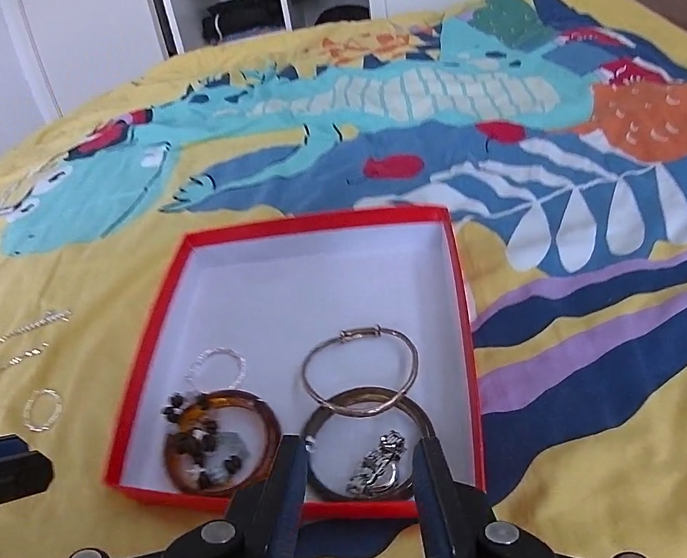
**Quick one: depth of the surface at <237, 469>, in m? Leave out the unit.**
0.233

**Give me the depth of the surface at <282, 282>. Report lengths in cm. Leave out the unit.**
33.5

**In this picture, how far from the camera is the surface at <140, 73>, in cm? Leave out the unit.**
180.0

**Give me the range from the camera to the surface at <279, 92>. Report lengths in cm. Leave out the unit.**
68.0

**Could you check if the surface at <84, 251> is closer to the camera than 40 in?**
yes

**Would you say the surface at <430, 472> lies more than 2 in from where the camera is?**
yes

